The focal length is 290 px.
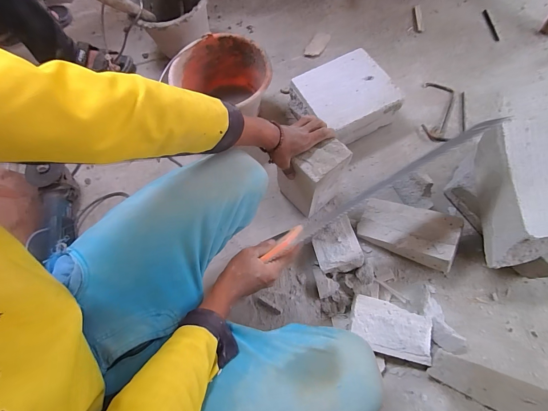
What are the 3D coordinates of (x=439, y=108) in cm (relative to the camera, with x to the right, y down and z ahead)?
(46.3, -27.2, 80.9)

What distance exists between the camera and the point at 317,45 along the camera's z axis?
0.909 m

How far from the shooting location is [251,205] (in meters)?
0.467

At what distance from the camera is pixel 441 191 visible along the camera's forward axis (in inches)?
28.42

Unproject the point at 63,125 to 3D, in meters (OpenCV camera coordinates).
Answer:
(-0.178, -0.068, 0.245)

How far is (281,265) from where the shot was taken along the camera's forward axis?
0.488m

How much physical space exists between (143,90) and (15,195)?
0.656 m

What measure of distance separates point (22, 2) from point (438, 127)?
43.52 inches

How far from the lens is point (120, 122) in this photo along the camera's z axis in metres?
0.289

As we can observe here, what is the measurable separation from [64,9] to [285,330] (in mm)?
1308

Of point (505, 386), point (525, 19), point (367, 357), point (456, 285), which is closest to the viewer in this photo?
point (367, 357)

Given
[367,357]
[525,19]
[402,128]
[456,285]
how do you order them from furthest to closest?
[525,19] > [402,128] > [456,285] > [367,357]

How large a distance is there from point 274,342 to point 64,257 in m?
0.315

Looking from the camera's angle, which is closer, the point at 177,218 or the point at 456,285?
the point at 177,218

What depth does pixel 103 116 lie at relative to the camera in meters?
0.272

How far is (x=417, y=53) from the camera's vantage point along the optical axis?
88.3 centimetres

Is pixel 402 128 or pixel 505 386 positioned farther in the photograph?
pixel 402 128

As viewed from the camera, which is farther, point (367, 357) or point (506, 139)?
point (506, 139)

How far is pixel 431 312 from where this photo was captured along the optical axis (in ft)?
2.020

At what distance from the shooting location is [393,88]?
72.5cm

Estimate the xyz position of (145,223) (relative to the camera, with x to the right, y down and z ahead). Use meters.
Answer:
(-0.186, 0.025, 0.416)

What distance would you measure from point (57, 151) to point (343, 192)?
0.616 m

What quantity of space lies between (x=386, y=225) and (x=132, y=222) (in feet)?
1.703
